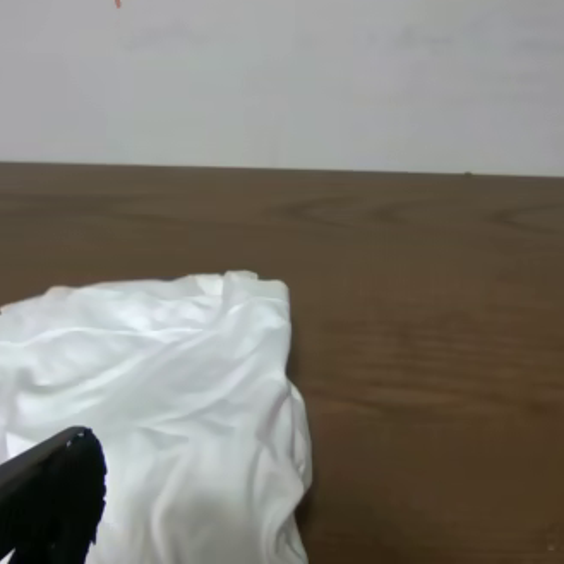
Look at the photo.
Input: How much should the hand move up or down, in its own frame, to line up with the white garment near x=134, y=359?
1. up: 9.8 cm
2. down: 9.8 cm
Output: 2.
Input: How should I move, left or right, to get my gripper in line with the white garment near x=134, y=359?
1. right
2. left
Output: 2.
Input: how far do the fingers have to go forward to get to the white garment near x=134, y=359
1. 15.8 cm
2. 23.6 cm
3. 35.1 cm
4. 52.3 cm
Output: 1.
